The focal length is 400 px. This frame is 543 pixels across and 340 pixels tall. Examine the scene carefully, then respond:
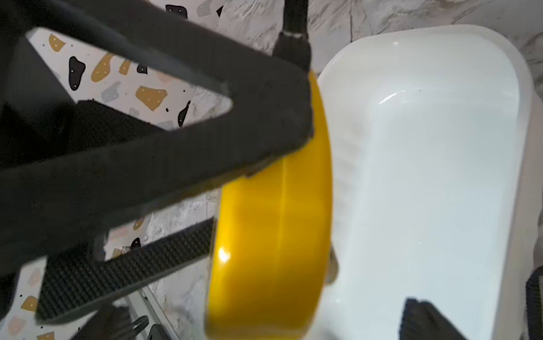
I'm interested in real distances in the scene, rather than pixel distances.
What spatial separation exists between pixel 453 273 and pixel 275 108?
0.799 ft

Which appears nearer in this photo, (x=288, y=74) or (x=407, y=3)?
(x=288, y=74)

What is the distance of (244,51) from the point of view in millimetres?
74

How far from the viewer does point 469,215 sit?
27.2 centimetres

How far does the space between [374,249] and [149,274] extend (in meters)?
0.232

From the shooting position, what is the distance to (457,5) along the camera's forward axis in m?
0.307

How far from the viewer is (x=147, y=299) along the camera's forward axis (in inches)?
24.19

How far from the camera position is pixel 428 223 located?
29.3 cm

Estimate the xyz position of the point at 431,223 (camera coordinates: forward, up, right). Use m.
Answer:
(0.291, -0.032, 0.113)

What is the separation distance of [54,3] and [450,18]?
12.48 inches

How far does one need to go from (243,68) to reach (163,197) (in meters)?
0.026

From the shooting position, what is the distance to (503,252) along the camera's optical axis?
193mm

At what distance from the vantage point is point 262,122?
7.1 centimetres

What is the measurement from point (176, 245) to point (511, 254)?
159 mm

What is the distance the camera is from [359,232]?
1.112 ft

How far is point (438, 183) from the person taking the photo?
29.2 cm

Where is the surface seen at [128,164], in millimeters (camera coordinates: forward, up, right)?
(63, 1, -22)

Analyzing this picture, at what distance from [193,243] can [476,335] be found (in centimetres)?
20.6

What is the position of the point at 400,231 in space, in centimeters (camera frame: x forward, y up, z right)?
(30.9, -4.0, 9.6)
